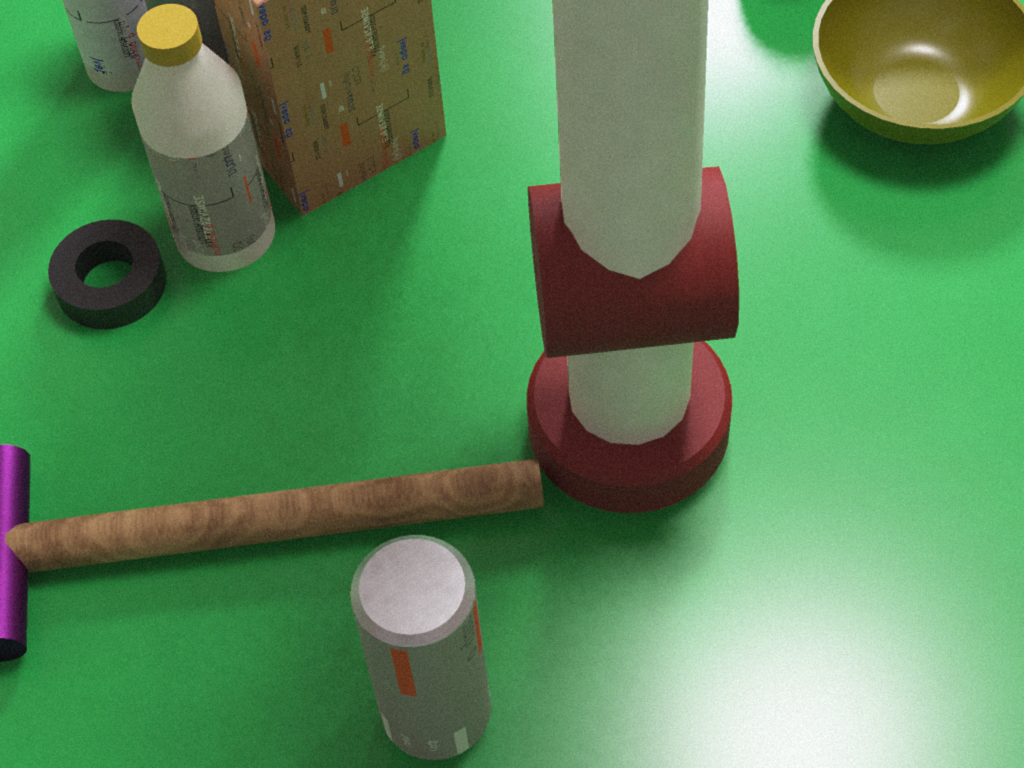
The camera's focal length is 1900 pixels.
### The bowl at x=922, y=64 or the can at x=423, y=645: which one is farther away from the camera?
bowl

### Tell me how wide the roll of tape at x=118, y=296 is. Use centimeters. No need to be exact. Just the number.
6

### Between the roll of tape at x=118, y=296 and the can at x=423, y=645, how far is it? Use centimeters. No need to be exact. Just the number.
34

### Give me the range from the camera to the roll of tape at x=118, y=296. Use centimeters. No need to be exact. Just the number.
103

